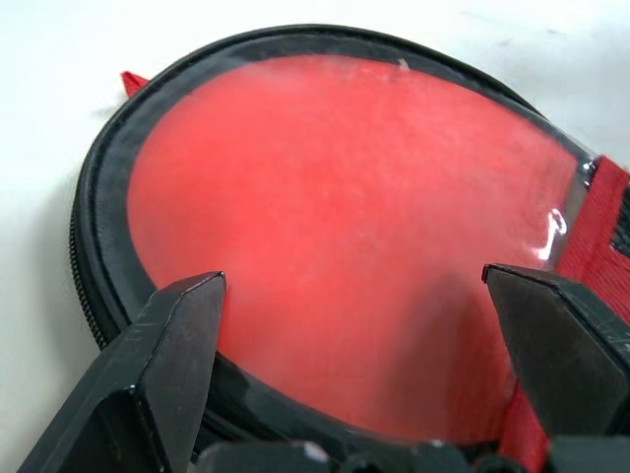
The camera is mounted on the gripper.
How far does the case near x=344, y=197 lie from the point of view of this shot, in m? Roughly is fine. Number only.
0.13

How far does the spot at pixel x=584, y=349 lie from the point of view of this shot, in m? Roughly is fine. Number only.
0.07

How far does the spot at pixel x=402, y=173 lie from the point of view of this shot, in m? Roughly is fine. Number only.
0.14

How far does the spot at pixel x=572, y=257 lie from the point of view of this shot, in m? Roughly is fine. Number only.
0.13

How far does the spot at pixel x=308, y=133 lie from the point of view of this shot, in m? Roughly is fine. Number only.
0.14

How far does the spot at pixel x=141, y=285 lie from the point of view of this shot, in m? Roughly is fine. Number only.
0.10

